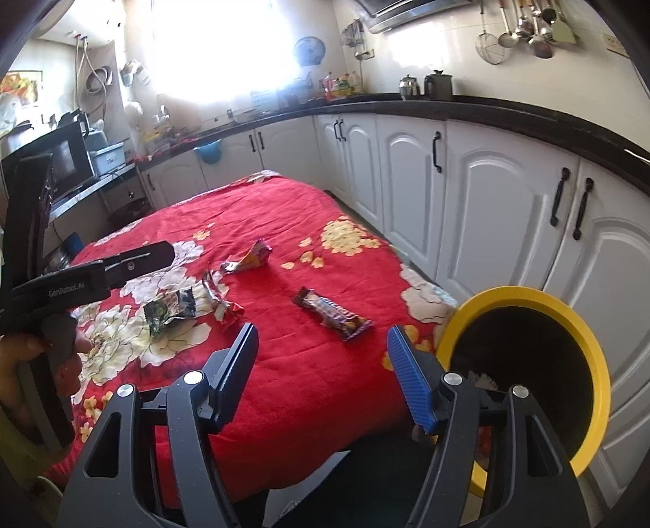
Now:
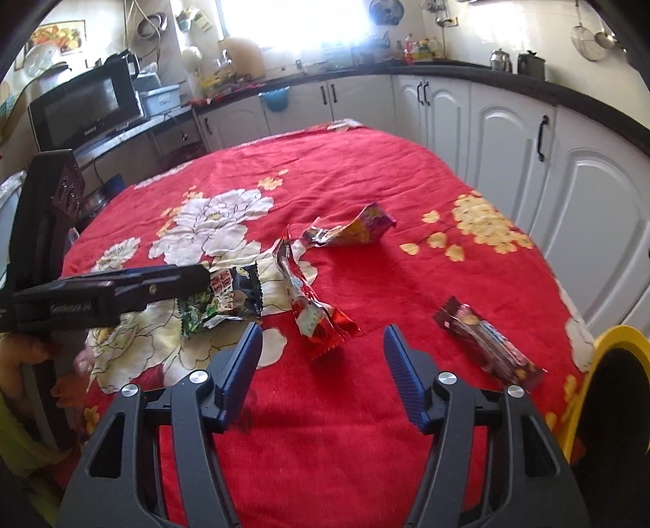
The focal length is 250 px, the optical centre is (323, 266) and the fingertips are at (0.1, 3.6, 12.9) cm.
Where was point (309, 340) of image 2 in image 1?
[221, 323]
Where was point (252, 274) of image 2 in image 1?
[189, 294]
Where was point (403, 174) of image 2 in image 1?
[293, 214]
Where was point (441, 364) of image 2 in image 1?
[298, 327]
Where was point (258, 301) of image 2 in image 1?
[193, 308]
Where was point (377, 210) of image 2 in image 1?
[261, 244]
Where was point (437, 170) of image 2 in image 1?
[317, 206]
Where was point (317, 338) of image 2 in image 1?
[225, 321]
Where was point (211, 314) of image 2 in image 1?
[167, 318]
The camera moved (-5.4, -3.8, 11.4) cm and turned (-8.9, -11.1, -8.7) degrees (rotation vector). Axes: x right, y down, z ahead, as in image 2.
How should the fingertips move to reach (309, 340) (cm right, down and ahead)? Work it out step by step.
Same point in image 1: (221, 323)
Lens distortion: small
With the camera's turn undone = (221, 323) rotated by (8.9, 11.1, 8.7) degrees = (271, 270)
Parallax in y = 270 - 340 = -70 px
Pixels from centre = 270 - 266 = 4 px
Depth = (focal length · move down - pixels from centre · move ahead) / parallax = (250 · (-3.8) - 4 · 11.4) / (-70) = (-950 - 45.6) / (-70) = -995.6 / (-70) = 14.2 cm
Right of the camera ≈ -0.8 cm
Down from the camera ≈ 4.4 cm
Offset = (right, down, depth) - fingertips = (-0.8, 4.4, 14.2) - (0.1, 3.6, 12.9) = (-0.9, 0.8, 1.3) cm
Between the fingers? maybe
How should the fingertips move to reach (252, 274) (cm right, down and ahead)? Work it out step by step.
Same point in image 1: (189, 294)
Lens distortion: significant, but it mostly cancels in the depth
With the camera's turn undone = (189, 294) rotated by (8.9, 11.1, 8.7) degrees = (246, 239)
Parallax in y = 239 - 274 = -35 px
Pixels from centre = 239 - 266 = -27 px
Depth = (focal length · move down - pixels from centre · move ahead) / parallax = (250 · (-3.8) - (-27) · 11.4) / (-35) = (-950 - (-307.8)) / (-35) = -642.2 / (-35) = 18.3 cm
Right of the camera ≈ -5.4 cm
Down from the camera ≈ 0.6 cm
Offset = (right, down, depth) - fingertips = (-5.4, 0.6, 18.3) - (0.1, 3.6, 12.9) = (-5.5, -3.0, 5.4) cm
Between the fingers? no
